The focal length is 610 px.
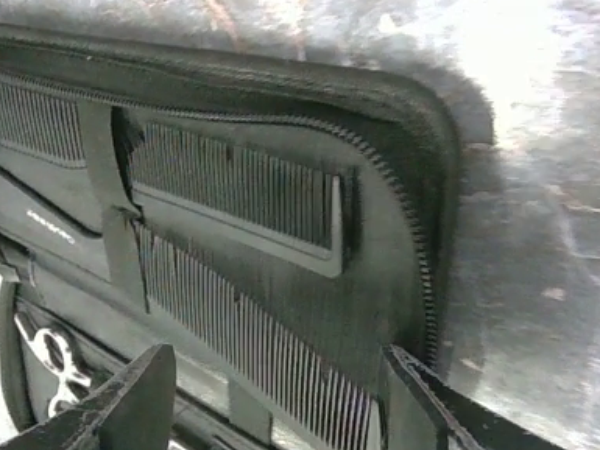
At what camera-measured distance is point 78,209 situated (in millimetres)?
214

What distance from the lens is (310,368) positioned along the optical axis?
0.160 m

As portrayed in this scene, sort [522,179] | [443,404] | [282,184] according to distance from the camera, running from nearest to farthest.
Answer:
[443,404] → [522,179] → [282,184]

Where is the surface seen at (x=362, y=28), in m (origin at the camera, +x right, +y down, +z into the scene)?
(0.013, -0.042, 0.136)

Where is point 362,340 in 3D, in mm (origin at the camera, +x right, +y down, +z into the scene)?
(15, 28, 147)

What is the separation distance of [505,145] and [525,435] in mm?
59

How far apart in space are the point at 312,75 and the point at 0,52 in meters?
0.125

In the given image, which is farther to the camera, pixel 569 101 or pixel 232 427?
pixel 232 427

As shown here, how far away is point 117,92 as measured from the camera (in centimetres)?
17.1

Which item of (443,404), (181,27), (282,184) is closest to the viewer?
(443,404)

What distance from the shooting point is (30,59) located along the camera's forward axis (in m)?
0.195

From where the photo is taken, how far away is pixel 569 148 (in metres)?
0.117

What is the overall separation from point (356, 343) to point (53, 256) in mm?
145

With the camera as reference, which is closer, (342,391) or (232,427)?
(342,391)

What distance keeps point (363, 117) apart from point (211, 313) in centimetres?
8.0

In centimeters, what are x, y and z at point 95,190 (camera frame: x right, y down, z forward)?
(-6.7, -1.1, 19.8)

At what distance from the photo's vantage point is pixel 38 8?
0.209 m

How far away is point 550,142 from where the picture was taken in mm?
119

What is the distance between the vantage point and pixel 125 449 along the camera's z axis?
99mm

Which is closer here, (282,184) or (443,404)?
(443,404)

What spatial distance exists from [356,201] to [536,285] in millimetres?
42

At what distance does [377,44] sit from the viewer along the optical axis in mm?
135

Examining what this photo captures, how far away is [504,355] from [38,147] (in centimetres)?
16.6
